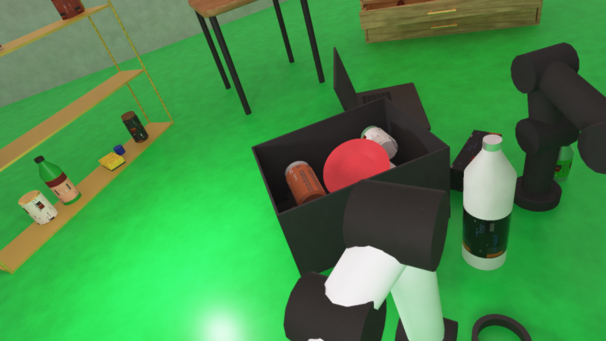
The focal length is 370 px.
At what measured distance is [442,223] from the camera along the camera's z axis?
0.36 m

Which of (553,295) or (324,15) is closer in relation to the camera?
(553,295)

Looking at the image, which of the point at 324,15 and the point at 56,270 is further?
the point at 324,15

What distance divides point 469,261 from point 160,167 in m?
1.17

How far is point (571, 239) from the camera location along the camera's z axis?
0.79m

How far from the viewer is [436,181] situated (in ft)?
2.74

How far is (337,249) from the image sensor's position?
861 mm

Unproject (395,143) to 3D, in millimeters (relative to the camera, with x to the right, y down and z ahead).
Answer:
(240, -69, 948)

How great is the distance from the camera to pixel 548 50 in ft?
2.35

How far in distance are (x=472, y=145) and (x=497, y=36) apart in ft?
3.10

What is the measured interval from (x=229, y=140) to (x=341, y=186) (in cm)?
73.8

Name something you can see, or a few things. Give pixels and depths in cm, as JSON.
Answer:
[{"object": "jar", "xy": [303, 183], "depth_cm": 90.0}, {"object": "bottle", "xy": [487, 206], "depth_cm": 67.6}, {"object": "plate", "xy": [354, 163], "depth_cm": 92.2}]

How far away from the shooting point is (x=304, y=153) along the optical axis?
104.7cm

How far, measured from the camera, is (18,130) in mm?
2245

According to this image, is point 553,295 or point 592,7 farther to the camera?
point 592,7

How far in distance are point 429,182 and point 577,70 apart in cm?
35.1

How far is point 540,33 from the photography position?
1.58 m

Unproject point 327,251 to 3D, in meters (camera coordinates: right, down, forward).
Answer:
(0.056, 0.188, 0.853)
